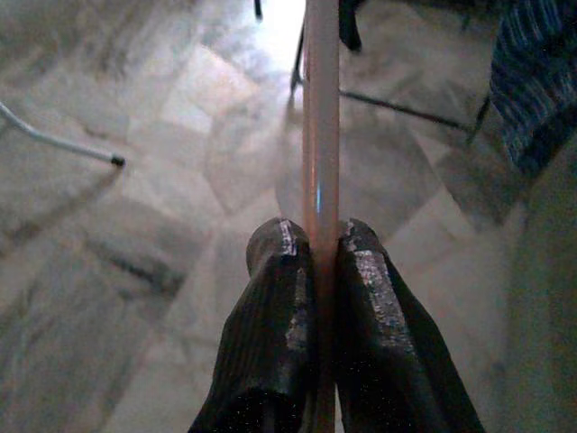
As for point (449, 208) and point (178, 280), the farther away is point (449, 208).
Of point (502, 271) and point (242, 122), the one farther from the camera is point (242, 122).
Looking at point (104, 56) and point (132, 207), the one further back is point (104, 56).
From the viewpoint of this photo, point (490, 207) is 0.939 m away.
